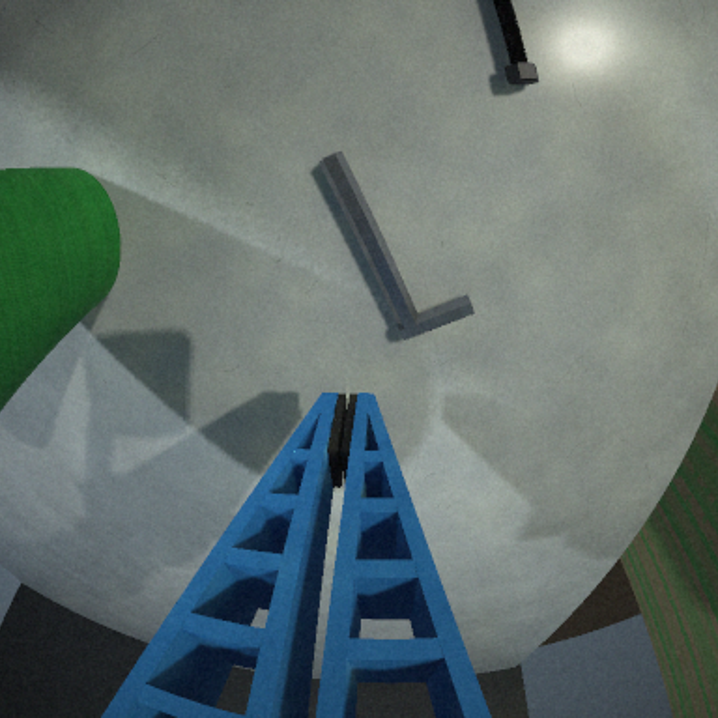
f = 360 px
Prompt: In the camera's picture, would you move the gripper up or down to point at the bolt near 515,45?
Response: up

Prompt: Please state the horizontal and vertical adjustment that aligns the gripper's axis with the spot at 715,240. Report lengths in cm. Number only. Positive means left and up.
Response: -15.5, +5.5

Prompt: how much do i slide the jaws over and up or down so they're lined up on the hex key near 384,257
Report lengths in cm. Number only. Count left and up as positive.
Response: -0.9, +3.3

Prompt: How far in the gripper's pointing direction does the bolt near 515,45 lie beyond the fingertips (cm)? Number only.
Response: 3.4

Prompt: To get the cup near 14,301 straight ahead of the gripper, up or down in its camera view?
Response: up

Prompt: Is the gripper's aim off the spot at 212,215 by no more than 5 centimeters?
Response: nope

